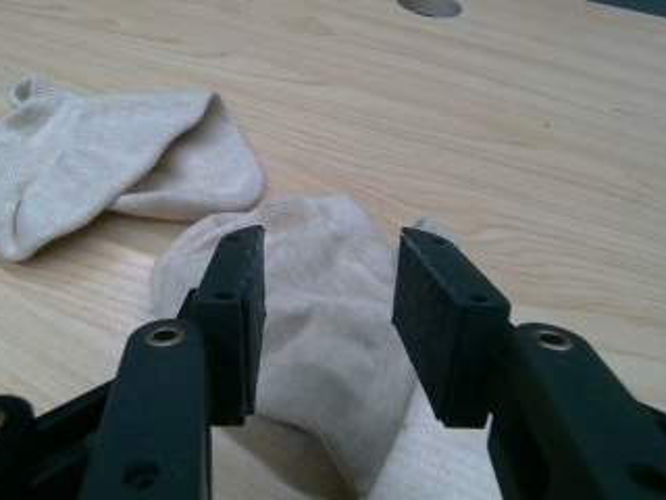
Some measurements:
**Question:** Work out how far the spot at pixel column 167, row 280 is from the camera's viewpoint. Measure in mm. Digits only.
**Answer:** 131

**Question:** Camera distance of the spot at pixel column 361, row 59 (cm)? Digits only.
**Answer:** 27.6

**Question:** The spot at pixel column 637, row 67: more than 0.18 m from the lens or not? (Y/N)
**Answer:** Y

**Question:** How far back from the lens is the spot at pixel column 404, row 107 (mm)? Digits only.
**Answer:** 246

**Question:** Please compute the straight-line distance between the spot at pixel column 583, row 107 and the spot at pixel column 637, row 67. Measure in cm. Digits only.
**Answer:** 8.1

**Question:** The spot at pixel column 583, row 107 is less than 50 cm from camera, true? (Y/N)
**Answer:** Y

